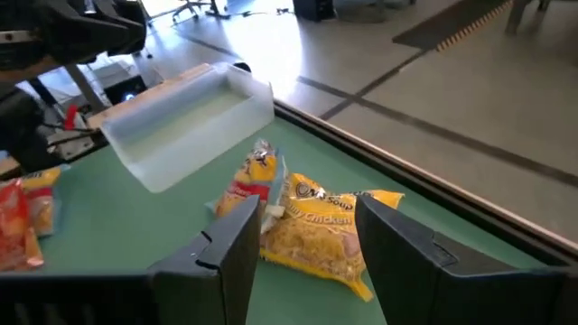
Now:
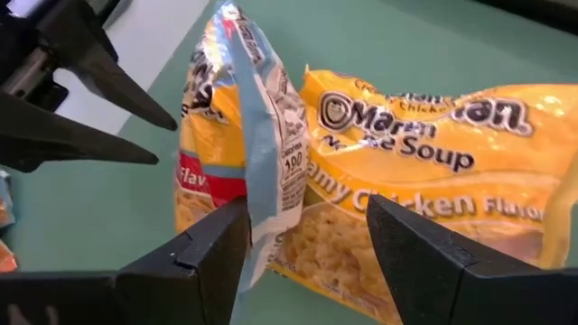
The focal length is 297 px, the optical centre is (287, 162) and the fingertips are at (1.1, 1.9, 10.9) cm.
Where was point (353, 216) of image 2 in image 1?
[304, 222]
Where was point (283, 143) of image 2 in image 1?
[288, 178]
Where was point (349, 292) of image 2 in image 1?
[297, 256]
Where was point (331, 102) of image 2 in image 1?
[301, 185]
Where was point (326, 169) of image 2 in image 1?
[296, 205]
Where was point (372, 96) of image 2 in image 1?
[319, 187]
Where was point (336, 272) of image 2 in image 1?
[292, 247]
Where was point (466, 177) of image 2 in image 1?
[349, 212]
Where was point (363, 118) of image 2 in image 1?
[314, 194]
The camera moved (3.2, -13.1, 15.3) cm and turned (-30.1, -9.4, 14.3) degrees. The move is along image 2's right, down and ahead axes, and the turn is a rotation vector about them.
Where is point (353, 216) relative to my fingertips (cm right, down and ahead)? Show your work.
Same point in image 1: (304, 222)
Lens distortion: small
Without the rotation = (304, 222) rotated by (30.1, 9.4, -14.3) degrees = (351, 49)
Shift in y = 49 - 216 = -167 px
Pixels from centre = 49 - 162 = -113 px
Depth = (focal length * move down - pixels from centre * move ahead) / shift = (297 * (-13.1) - (-113) * 15.3) / (-167) = (-3890.7 - (-1728.9)) / (-167) = -2161.8 / (-167) = 12.9 cm
Right of the camera = (x - centre x) * depth / focal length = (353 - 287) * 12.9 / 297 = 2.9 cm
Down from the camera = (y - centre y) * depth / focal length = (216 - 162) * 12.9 / 297 = 2.3 cm
Offset = (right, down, depth) - fingertips = (2.9, 2.3, 12.9) - (1.1, 1.9, 10.9) = (1.8, 0.4, 2.0) cm
Is that point where the fingertips would close? no
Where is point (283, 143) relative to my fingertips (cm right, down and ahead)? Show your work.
Same point in image 1: (288, 178)
Lens distortion: small
Without the rotation = (288, 178) rotated by (30.1, 9.4, -14.3) degrees = (324, 3)
Shift in y = 3 - 143 = -140 px
Pixels from centre = 3 - 162 = -159 px
Depth = (focal length * move down - pixels from centre * move ahead) / shift = (297 * (-13.1) - (-159) * 15.3) / (-140) = (-3890.7 - (-2432.7)) / (-140) = -1458 / (-140) = 10.4 cm
Right of the camera = (x - centre x) * depth / focal length = (283 - 287) * 10.4 / 297 = -0.1 cm
Down from the camera = (y - centre y) * depth / focal length = (143 - 162) * 10.4 / 297 = -0.7 cm
Offset = (right, down, depth) - fingertips = (-0.1, -0.7, 10.4) - (1.1, 1.9, 10.9) = (-1.2, -2.6, -0.5) cm
Is that point where the fingertips would close? no
